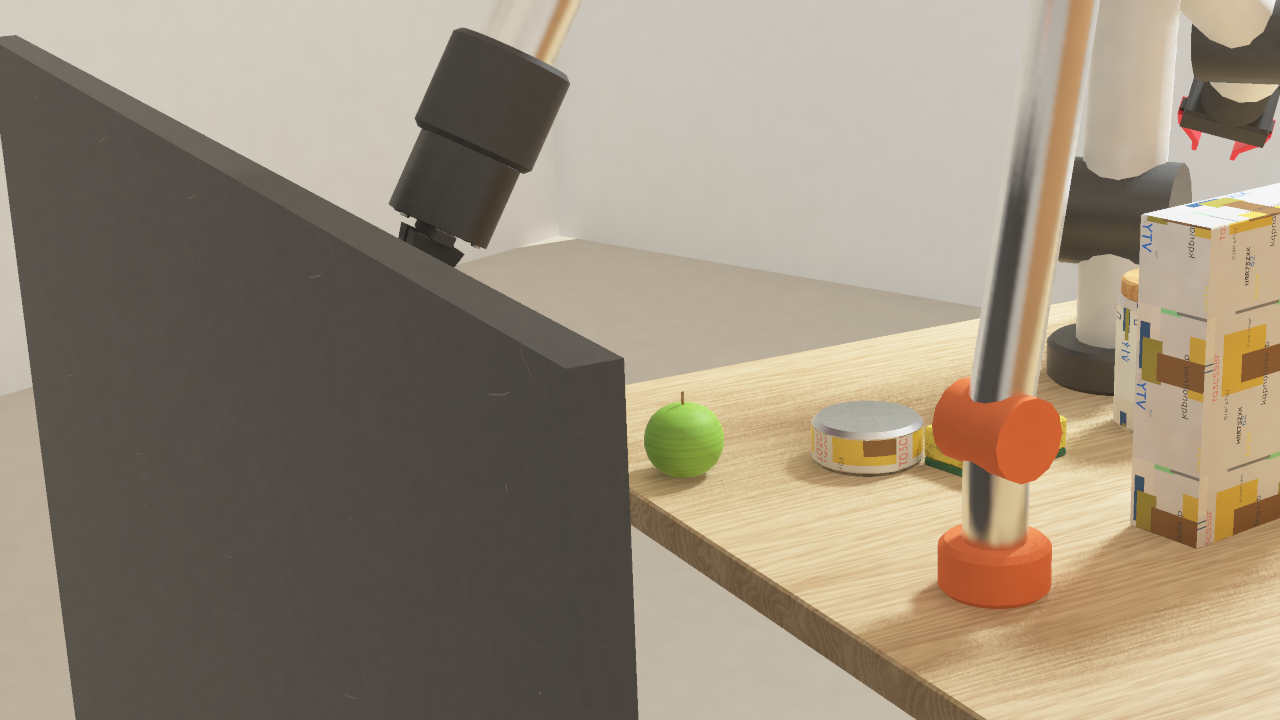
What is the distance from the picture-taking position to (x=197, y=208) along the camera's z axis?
3.257ft

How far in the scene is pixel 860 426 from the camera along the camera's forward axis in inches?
59.74

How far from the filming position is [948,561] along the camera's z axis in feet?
4.209

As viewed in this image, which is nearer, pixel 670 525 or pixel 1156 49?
pixel 670 525

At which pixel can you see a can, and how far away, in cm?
(867, 438), 150.1 cm

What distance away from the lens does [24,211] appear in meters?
1.436

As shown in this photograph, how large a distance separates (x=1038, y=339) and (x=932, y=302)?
4333 mm

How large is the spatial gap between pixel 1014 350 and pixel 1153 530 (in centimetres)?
22.3

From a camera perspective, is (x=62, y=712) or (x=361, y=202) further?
(x=361, y=202)

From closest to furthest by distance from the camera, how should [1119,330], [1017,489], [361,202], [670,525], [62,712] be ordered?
[1017,489], [670,525], [1119,330], [62,712], [361,202]

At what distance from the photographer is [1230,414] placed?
134.6cm

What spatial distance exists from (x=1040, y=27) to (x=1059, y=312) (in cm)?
74.7

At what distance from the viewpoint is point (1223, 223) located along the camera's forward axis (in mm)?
1305

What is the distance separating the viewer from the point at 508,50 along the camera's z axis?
986 millimetres

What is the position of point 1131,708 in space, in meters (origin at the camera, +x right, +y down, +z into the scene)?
(0.277, 0.196, 1.139)

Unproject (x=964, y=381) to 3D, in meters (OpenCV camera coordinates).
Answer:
(0.206, 0.014, 1.283)

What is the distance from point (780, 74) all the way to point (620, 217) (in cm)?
80.0

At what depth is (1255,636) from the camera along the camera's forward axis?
122.3 cm
